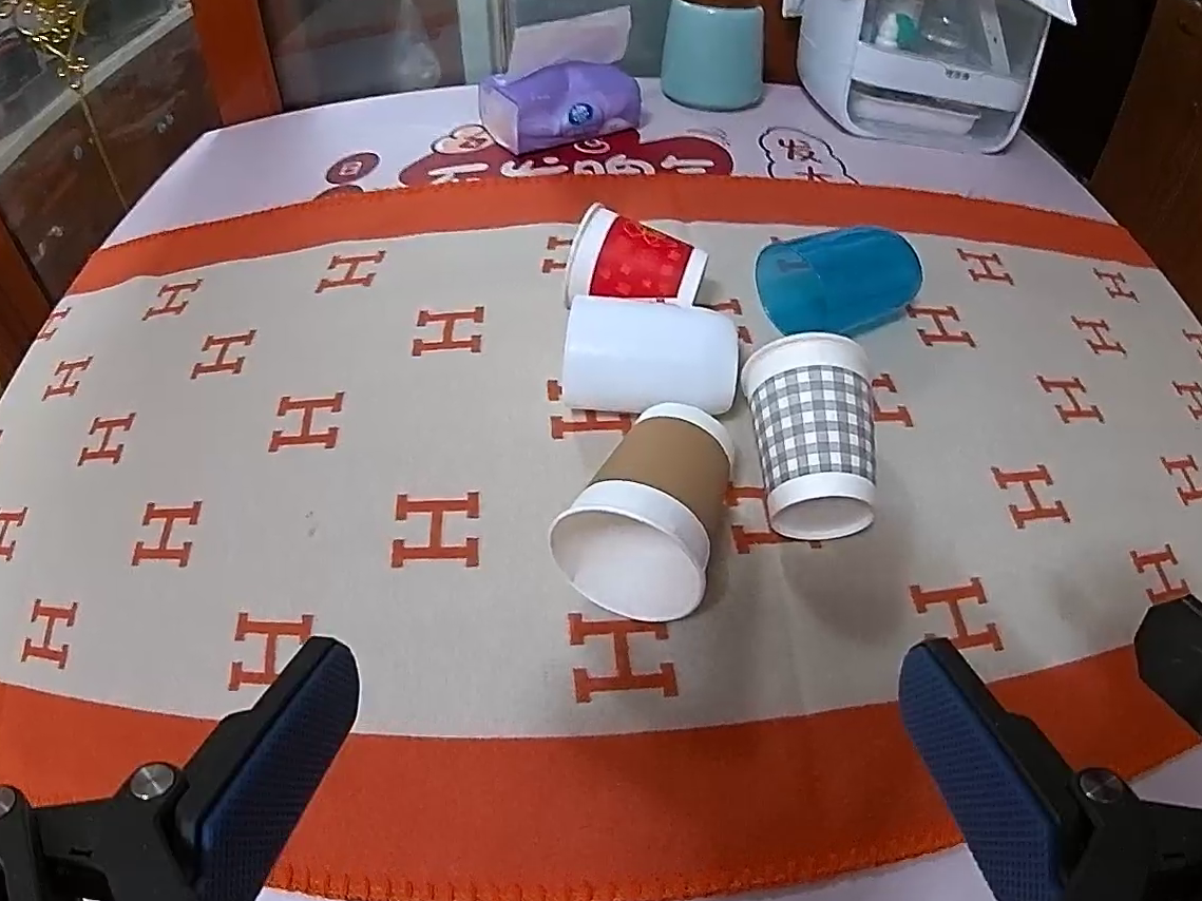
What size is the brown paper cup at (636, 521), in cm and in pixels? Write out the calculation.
Actual size ~ 10.1 cm
Endpoints: (615, 612), (664, 404)
Size in the image = sqrt((664 - 615)**2 + (612 - 404)**2) = 214 px
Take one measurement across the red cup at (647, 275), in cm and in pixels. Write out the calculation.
Actual size ~ 7.8 cm
Endpoints: (571, 250), (696, 292)
Size in the image = sqrt((696 - 571)**2 + (292 - 250)**2) = 132 px
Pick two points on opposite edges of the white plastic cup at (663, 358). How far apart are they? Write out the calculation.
Actual size ~ 9.1 cm
Endpoints: (564, 352), (737, 363)
Size in the image = sqrt((737 - 564)**2 + (363 - 352)**2) = 173 px
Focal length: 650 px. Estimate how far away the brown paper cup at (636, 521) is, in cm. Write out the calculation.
Depth = focal length * actual size / size in the image = 650 * 10.1 / 214 = 30.7 cm
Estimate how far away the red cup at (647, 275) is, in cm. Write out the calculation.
Depth = focal length * actual size / size in the image = 650 * 7.8 / 132 = 38.4 cm
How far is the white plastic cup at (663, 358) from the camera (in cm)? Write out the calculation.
Depth = focal length * actual size / size in the image = 650 * 9.1 / 173 = 34.2 cm
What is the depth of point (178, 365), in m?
0.397
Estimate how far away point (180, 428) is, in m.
0.363
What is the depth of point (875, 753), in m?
0.260
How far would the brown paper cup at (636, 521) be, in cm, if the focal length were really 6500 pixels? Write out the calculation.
Depth = focal length * actual size / size in the image = 6500 * 10.1 / 214 = 306.8 cm
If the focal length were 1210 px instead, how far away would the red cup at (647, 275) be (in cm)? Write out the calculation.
Depth = focal length * actual size / size in the image = 1210 * 7.8 / 132 = 71.5 cm
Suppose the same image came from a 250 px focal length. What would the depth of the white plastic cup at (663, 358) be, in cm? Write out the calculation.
Depth = focal length * actual size / size in the image = 250 * 9.1 / 173 = 13.2 cm
